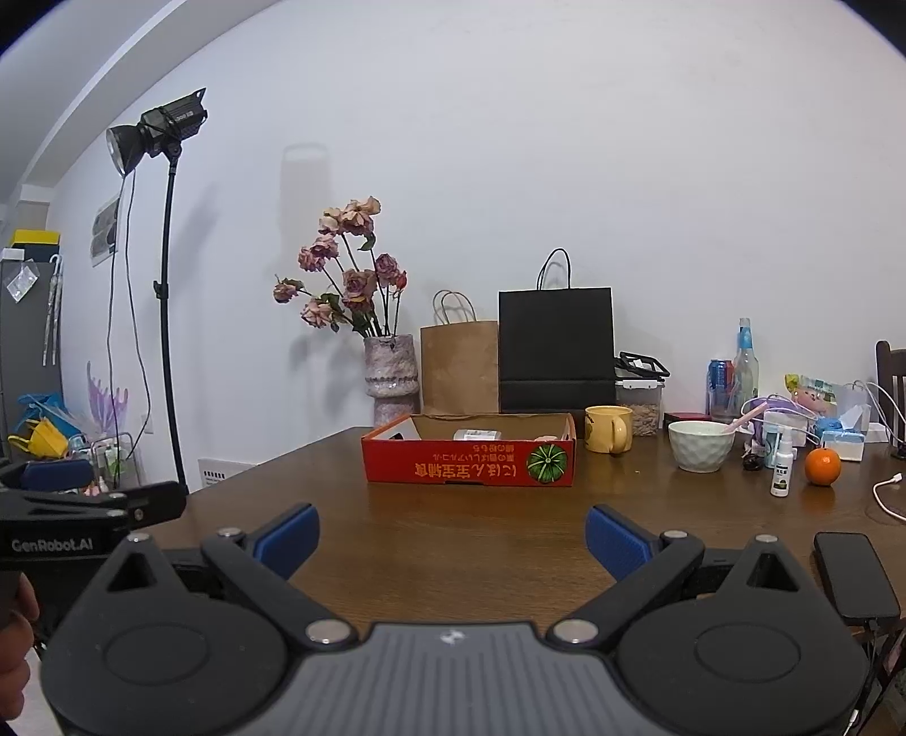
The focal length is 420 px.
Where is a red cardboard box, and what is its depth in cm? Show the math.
Location: (417, 448)
Endpoints: (362, 450), (574, 450)
Span in the image = 574 - 362 = 212 px
Actual span ≈ 32.3 cm
Distance from the camera = focal length × actual span / span in the image = 420 × 32.3 / 212 = 64.0 cm
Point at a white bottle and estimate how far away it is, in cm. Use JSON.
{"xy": [785, 456], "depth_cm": 44.3}
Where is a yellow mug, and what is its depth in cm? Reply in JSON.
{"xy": [609, 425], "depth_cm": 74.6}
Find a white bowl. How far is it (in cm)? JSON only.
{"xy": [700, 445], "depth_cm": 57.4}
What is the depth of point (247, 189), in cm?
119.7
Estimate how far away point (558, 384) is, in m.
0.895
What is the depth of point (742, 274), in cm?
82.1
